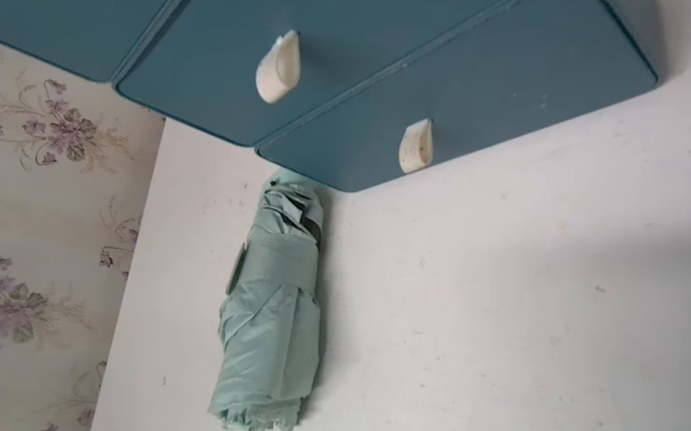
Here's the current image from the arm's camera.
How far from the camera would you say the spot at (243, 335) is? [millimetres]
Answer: 274 millimetres.
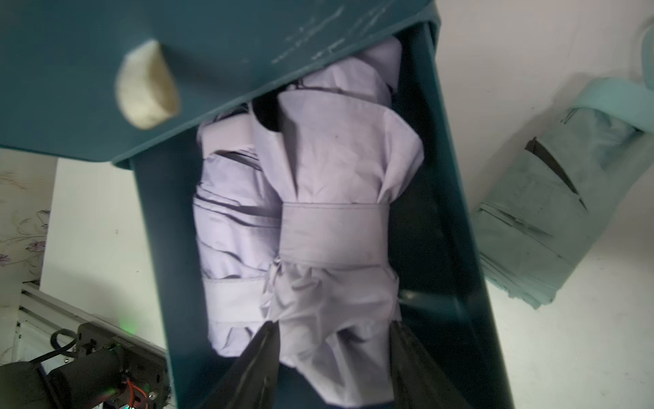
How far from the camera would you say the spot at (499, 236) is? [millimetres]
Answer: 171 millimetres.
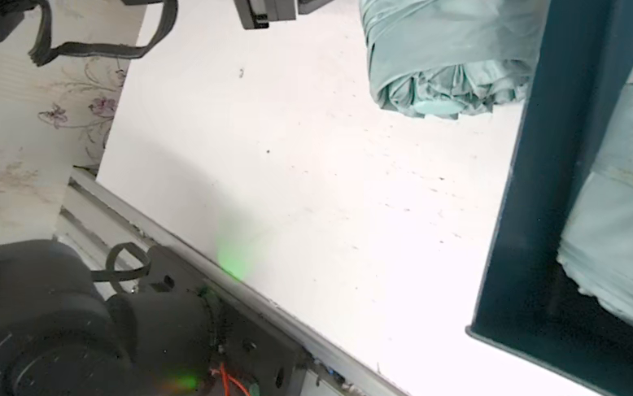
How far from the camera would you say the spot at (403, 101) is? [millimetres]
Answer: 254 millimetres.
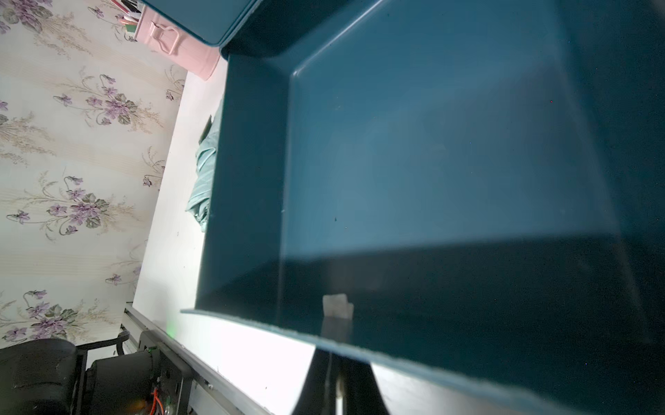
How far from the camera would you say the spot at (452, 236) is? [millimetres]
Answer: 96 millimetres.
